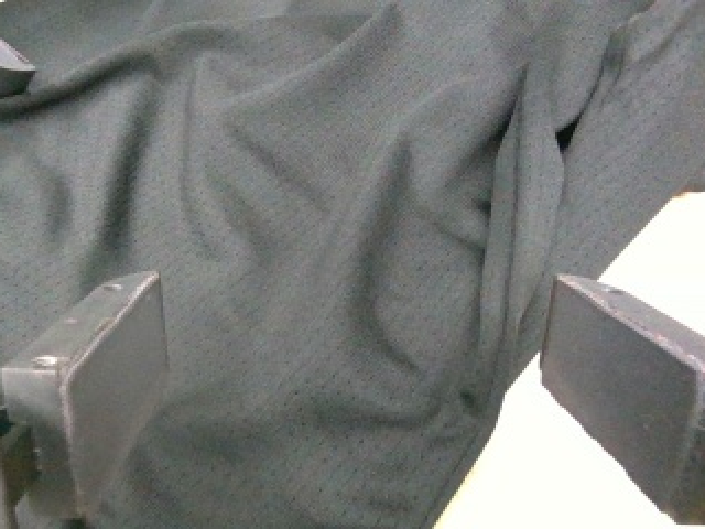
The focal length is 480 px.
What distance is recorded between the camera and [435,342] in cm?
12.9

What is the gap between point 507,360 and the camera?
0.125 m

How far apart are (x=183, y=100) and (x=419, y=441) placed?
0.452 feet

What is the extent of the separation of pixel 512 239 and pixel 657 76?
0.094m

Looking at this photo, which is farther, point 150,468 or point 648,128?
point 648,128

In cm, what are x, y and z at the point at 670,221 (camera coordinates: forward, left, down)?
(15.3, -9.6, -1.3)

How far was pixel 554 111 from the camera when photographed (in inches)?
6.74

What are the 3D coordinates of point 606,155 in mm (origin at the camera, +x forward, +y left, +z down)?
(164, -83, -36)

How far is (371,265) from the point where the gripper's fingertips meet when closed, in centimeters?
2.8

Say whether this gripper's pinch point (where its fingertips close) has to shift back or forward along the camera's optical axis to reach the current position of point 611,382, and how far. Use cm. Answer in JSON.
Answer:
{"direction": "back", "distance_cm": 3.4}

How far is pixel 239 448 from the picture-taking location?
11.3cm

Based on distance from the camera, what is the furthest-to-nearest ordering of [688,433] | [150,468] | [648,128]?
1. [648,128]
2. [150,468]
3. [688,433]

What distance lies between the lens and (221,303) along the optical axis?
5.14 inches

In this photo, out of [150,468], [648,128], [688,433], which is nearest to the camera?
[688,433]

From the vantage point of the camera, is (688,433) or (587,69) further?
(587,69)

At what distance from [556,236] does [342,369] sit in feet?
0.248

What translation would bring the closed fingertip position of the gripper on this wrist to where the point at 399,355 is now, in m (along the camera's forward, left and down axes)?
(0.014, -0.013, 0.017)

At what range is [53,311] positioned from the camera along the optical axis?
12.3 centimetres

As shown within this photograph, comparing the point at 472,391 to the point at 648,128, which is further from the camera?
the point at 648,128

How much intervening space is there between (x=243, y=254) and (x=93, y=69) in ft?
0.315

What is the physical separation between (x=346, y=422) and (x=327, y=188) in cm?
7.2

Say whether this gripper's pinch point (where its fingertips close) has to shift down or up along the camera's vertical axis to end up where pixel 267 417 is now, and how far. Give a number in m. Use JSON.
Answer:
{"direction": "down", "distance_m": 0.031}

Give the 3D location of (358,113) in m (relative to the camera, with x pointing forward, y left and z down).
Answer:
(0.168, -0.002, -0.053)

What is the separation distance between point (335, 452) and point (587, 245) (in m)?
0.094

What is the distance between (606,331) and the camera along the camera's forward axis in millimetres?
79

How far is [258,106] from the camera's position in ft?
0.550

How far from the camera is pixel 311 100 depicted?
0.558 feet
